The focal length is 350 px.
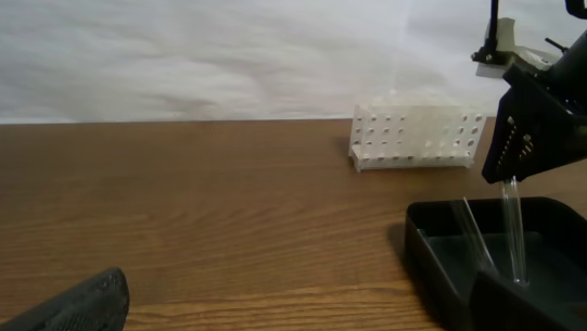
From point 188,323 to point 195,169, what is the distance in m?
0.24

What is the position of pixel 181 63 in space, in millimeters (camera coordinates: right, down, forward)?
(-182, -166, 571)

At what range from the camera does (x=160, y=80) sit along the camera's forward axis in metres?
0.58

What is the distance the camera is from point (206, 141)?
1.830 feet

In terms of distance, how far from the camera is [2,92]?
1.836 feet

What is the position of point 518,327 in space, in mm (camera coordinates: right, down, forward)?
(48, 34, 74)

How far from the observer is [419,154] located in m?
0.50

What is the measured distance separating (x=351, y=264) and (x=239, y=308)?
0.12 m

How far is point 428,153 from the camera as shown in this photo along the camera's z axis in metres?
0.50

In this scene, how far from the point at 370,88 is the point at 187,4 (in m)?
0.34

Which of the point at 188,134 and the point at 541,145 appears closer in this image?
the point at 541,145

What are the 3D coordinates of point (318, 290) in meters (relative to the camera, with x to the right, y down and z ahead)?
(0.022, 0.112, 0.316)

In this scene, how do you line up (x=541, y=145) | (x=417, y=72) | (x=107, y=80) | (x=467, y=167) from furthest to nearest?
(x=417, y=72)
(x=107, y=80)
(x=467, y=167)
(x=541, y=145)

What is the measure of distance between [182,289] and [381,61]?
19.29 inches

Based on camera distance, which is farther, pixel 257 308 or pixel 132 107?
pixel 132 107

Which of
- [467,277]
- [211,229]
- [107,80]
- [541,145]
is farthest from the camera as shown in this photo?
[107,80]

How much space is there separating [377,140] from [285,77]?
21.3 cm

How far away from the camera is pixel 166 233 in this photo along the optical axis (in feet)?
1.23

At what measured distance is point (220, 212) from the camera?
16.08 inches

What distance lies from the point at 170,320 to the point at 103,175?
262mm

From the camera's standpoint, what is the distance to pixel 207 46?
1.844ft

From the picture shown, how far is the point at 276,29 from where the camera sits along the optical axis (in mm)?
563

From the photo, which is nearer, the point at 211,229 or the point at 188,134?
the point at 211,229
